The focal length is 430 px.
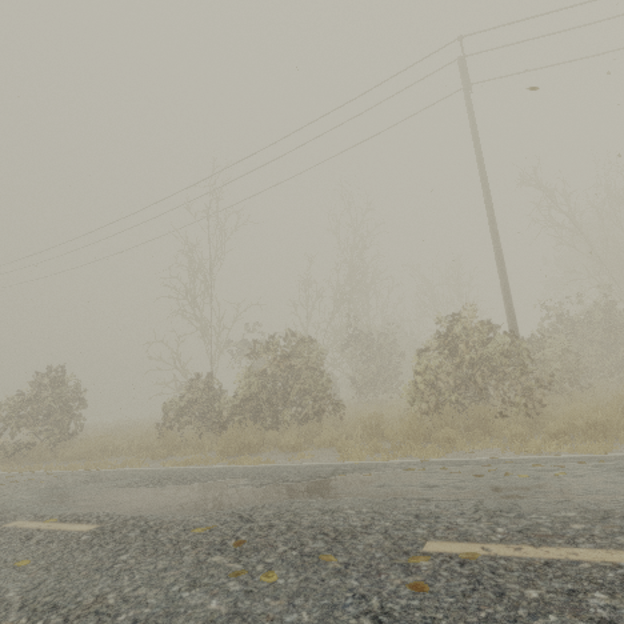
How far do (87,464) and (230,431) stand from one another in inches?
151

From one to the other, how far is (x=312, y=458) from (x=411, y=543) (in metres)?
6.10

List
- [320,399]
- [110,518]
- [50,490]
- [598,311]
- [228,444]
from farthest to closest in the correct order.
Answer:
[598,311] → [320,399] → [228,444] → [50,490] → [110,518]

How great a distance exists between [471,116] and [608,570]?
15.0 meters

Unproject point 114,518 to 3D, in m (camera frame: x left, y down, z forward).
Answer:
(2.19, 2.30, 4.91)

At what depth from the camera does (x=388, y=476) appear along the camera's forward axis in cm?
545

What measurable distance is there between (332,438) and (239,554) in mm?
7093

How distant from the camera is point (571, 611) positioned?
6.70 feet

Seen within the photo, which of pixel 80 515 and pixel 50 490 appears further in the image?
pixel 50 490

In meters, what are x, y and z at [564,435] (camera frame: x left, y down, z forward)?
(-4.48, 2.19, 7.43)

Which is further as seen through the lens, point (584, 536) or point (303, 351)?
point (303, 351)

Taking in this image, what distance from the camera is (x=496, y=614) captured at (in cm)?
211

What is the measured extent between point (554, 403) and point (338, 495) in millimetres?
8270

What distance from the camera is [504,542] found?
290 centimetres

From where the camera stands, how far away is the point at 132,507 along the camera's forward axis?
17.5 feet

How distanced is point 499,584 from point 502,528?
867 mm

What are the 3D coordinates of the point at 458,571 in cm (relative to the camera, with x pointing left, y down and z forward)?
(-89, 157, 259)

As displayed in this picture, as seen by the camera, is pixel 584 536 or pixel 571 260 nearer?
pixel 584 536

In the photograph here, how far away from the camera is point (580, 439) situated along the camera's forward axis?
725cm

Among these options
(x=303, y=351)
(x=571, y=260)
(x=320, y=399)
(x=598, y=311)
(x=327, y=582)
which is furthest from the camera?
(x=571, y=260)

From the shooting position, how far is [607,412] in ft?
24.4
